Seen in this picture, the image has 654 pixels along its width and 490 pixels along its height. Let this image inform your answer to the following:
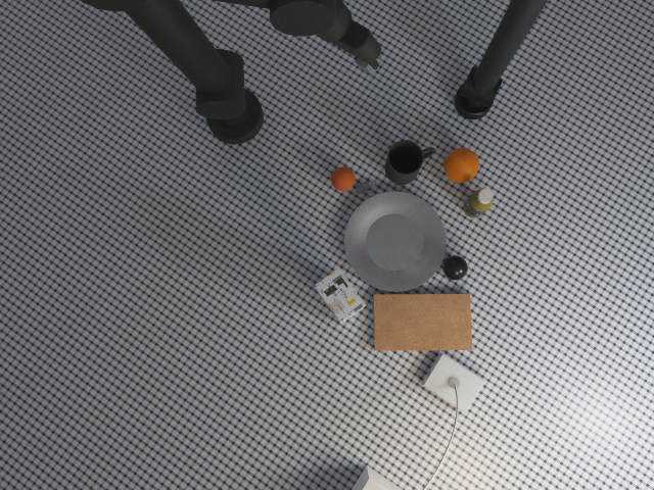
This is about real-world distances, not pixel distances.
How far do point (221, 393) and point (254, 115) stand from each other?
2.140 feet

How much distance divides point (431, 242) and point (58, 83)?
3.274 feet

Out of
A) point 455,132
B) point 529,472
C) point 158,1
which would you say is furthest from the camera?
point 455,132

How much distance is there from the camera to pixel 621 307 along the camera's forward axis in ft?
4.423

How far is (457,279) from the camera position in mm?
1331

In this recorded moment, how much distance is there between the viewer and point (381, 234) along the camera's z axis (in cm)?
138.5

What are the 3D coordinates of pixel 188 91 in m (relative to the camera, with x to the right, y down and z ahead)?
(-0.341, -0.379, 1.457)

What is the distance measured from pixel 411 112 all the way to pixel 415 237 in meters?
0.307

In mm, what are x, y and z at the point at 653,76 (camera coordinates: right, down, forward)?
(790, -409, 1430)

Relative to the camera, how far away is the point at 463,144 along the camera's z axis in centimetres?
141.7

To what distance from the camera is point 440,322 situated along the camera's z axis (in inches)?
52.46

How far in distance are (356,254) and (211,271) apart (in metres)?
0.342

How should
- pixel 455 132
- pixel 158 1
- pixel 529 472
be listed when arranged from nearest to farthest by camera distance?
pixel 158 1 → pixel 529 472 → pixel 455 132

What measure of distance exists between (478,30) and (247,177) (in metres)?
0.676

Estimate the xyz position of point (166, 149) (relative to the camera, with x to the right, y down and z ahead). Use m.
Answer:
(-0.391, -0.232, 1.436)

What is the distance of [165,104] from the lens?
145.4 cm

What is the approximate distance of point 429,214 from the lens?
1.375 m

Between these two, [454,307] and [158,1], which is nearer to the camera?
[158,1]

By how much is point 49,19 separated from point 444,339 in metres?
1.254

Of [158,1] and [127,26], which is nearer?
[158,1]

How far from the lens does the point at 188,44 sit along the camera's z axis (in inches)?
40.07

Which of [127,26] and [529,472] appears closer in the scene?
[529,472]

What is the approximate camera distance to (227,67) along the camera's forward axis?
1.186 meters
